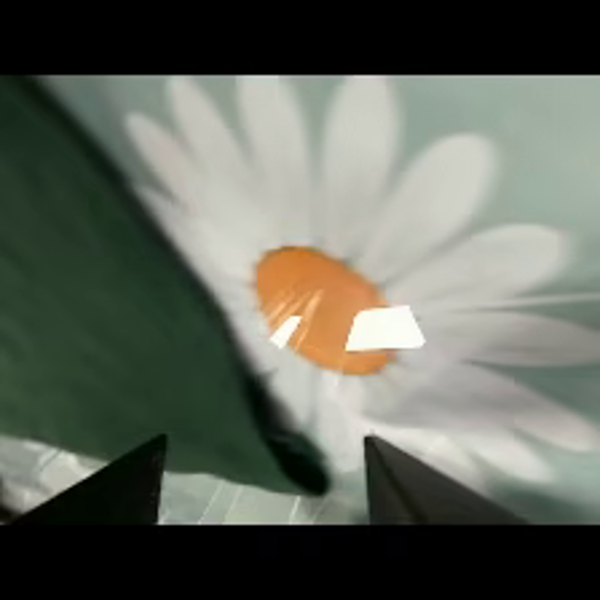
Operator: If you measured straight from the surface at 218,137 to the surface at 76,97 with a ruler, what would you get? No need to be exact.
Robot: 2in
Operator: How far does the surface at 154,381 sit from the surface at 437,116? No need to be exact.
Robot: 6in
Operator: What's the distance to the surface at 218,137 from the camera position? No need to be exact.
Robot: 6in
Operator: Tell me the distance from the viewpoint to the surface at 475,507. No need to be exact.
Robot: 5in
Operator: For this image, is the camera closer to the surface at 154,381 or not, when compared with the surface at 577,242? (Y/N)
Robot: N
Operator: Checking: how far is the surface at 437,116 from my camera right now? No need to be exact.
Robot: 5in
